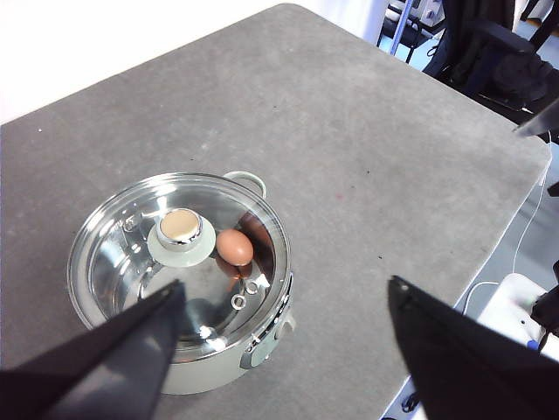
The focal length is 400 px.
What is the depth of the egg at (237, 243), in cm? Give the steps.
Actual span ≈ 4.2 cm
Edge pixels: (227, 260), (243, 233)
Apparent span = √((243 − 227)² + (260 − 233)²) = 31 px
Distance from the camera = focal length × actual span ÷ apparent span = 400 × 4.2 ÷ 31 = 54.2 cm
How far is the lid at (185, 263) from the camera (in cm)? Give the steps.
Actual span ≈ 24.3 cm
Edge pixels: (85, 223), (280, 301)
Apparent span = √((280 − 85)² + (301 − 223)²) = 210 px
Distance from the camera = focal length × actual span ÷ apparent span = 400 × 24.3 ÷ 210 = 46.3 cm
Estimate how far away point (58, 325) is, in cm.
52.4
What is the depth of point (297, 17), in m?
1.069
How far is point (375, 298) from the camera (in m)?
0.596
